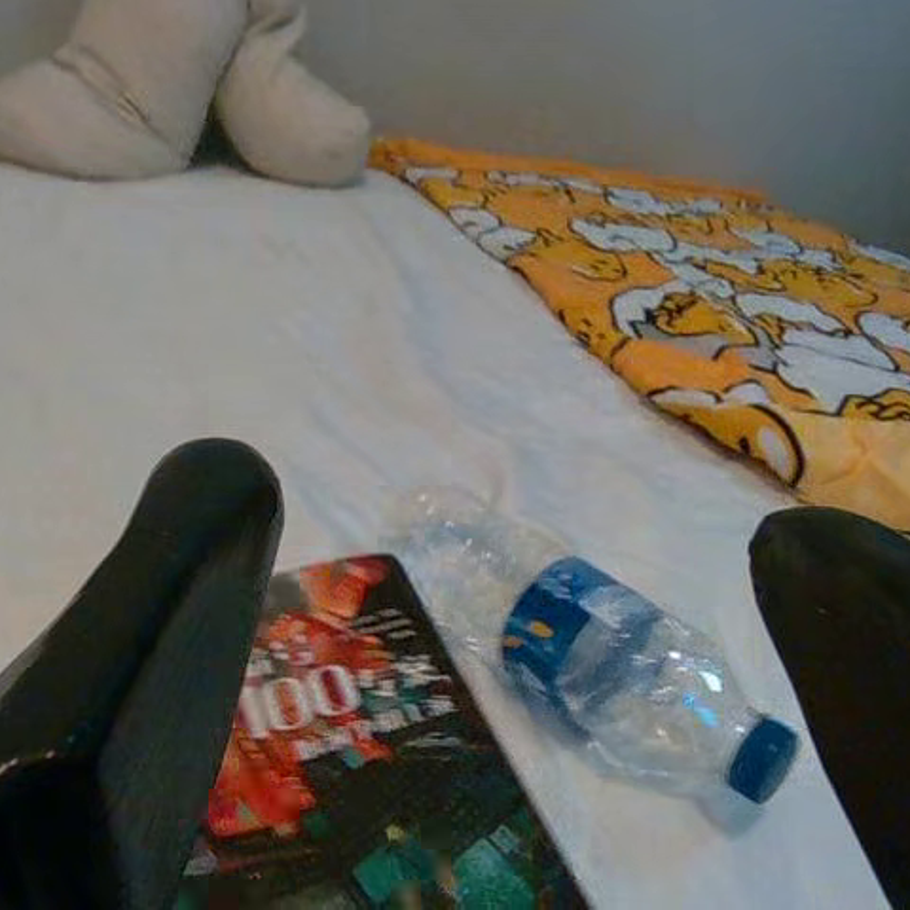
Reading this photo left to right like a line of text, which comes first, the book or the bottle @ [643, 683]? the book
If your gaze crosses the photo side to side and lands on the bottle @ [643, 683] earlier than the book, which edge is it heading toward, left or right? left
